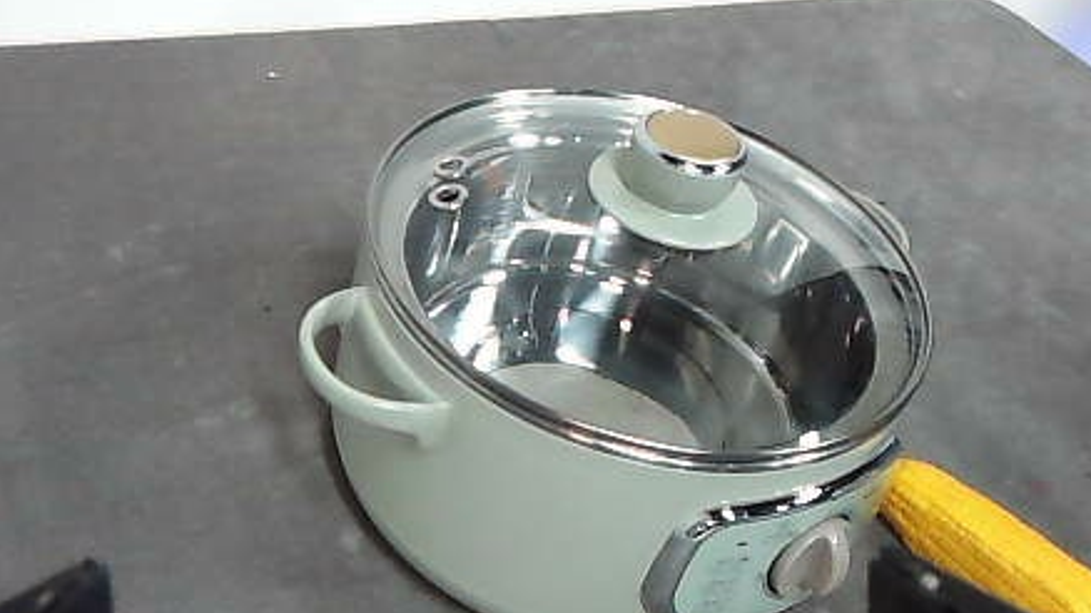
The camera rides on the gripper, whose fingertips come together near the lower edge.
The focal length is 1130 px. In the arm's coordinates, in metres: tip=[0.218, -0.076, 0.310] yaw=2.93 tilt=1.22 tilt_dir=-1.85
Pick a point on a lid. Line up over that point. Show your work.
Lid: at (768, 330)
Where the gripper would land: below the image
Error right in the image ≈ 0.176 m
Error up in the image ≈ 0.348 m
Image right, in the arm's axes = (cos(yaw), sin(yaw)) = (cos(2.93), sin(2.93)) = (-0.978, 0.210)
Image up, in the arm's axes = (-sin(yaw), cos(yaw)) = (-0.210, -0.978)
Move = error right * image right + error up * image up = 0.176 * (-0.978, 0.210) + 0.348 * (-0.210, -0.978) = (-0.245, -0.303) m
Target = tip + move = (0.218, -0.076) + (-0.245, -0.303) = (-0.027, -0.379) m
Distance to move = sqrt((-0.245)^2 + (-0.303)^2) = 0.390 m
Lined up already (within 0.02 m)? 0.390 >= 0.02, so no
